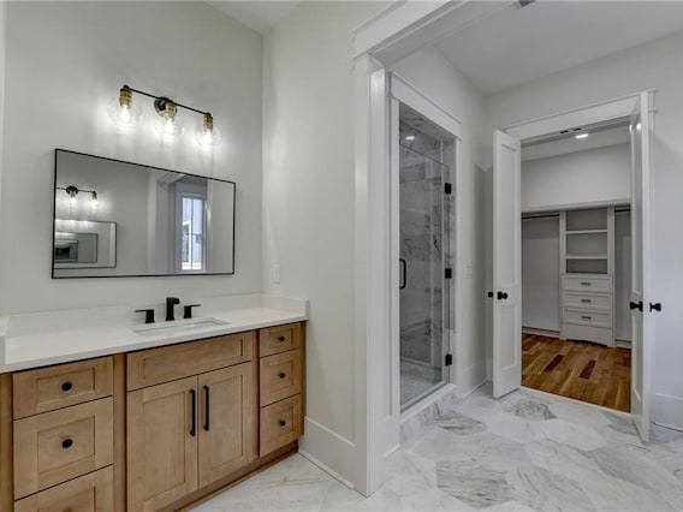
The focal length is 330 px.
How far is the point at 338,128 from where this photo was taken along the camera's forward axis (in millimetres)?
1907

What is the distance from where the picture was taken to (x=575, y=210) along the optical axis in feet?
16.4

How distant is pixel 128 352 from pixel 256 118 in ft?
5.89

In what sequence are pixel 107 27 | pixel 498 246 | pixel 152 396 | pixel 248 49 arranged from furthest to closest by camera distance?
pixel 498 246 > pixel 248 49 > pixel 107 27 > pixel 152 396

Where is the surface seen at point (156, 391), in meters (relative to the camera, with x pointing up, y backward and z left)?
(-0.62, -1.53, 0.84)

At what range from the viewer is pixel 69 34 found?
1.74 metres

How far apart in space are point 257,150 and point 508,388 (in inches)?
118

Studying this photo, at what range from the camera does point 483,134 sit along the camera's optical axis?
341 centimetres

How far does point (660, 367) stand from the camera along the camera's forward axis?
8.25 feet

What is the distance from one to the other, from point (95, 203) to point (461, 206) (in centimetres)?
271

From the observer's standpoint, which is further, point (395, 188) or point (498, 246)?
point (498, 246)

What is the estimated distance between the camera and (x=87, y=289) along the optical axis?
178cm

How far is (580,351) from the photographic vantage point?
4259mm

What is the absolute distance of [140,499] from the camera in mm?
1463

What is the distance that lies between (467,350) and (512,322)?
20.4 inches

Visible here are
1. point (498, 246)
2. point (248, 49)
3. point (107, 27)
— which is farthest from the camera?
point (498, 246)

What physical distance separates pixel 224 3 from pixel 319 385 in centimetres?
259

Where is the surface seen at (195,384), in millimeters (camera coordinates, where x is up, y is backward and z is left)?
(-632, -1642, 719)

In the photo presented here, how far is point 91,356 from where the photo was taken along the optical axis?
4.40 feet

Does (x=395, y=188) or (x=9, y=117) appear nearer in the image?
(x=9, y=117)

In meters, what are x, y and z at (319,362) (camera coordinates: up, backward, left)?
(-0.65, -2.03, 0.13)

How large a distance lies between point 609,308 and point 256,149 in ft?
16.4
